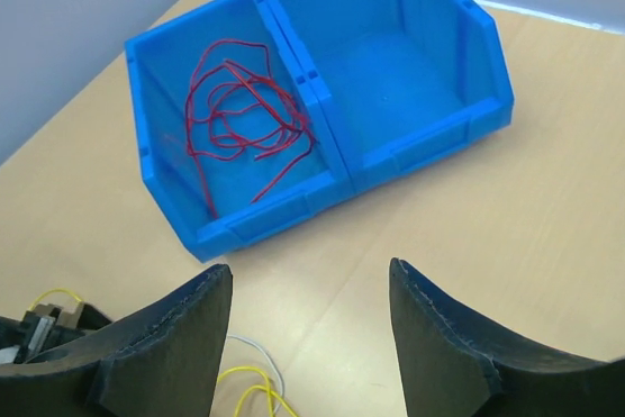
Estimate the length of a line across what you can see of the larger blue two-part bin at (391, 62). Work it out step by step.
True span ≈ 29.7 cm
Opposite edges: (140, 164), (481, 9)
Span in the image = √((481 - 140)² + (164 - 9)²) = 375 px
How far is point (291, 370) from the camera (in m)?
0.354
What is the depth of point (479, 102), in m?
0.372
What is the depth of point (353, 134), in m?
0.457
